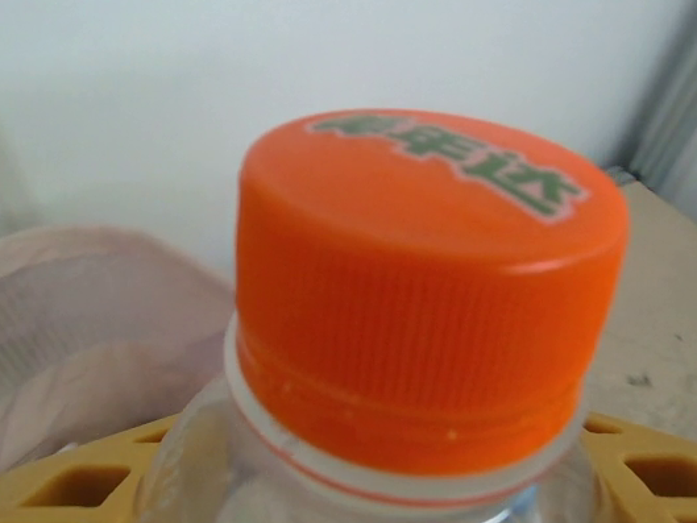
Is the point at x=689, y=36 nearer to the point the photo was taken from than the point at x=96, y=165?
Answer:
No
Report the point-to-point distance between the point at x=663, y=420 and the point at x=689, y=36. I need it in meters. Reply in plain English.
Answer:
I get 0.595 meters.
Guess how far the point at x=95, y=38 is from the lens. I need it in meters. Reply in plain English.
Answer:
Close to 0.423 meters.
depth from camera for the point at x=663, y=420
I need it in meters. Reply in plain English.
Answer:
It's roughly 0.558 meters from the lens.
